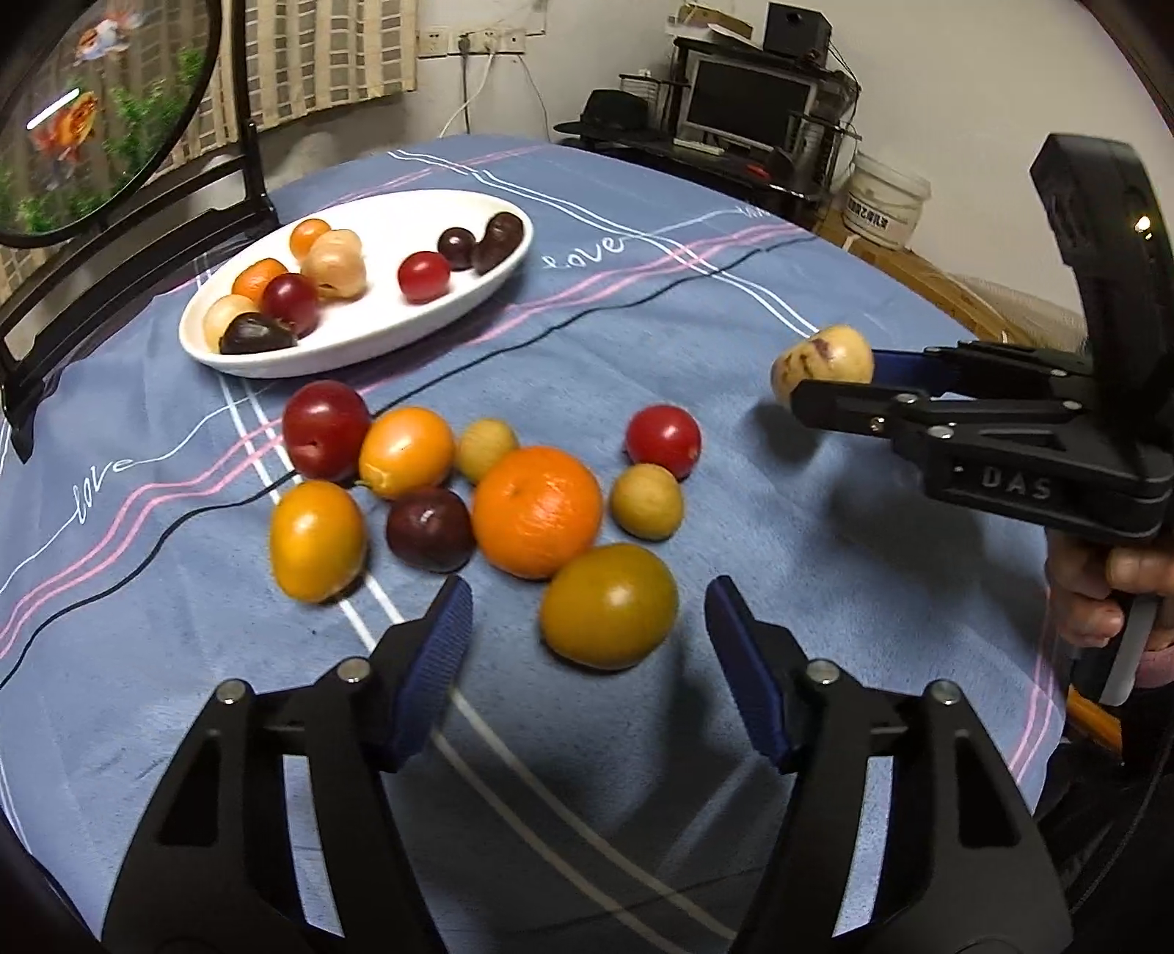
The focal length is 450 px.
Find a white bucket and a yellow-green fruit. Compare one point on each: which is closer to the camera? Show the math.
White bucket: pixel (885, 197), depth ~ 90.5 cm
Yellow-green fruit: pixel (608, 605), depth ~ 11.8 cm
Depths: 11.8 < 90.5
Closer: yellow-green fruit
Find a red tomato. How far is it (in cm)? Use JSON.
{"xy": [662, 439], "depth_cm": 17.2}
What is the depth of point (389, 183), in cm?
40.2
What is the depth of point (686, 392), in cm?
21.8
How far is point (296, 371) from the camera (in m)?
0.18
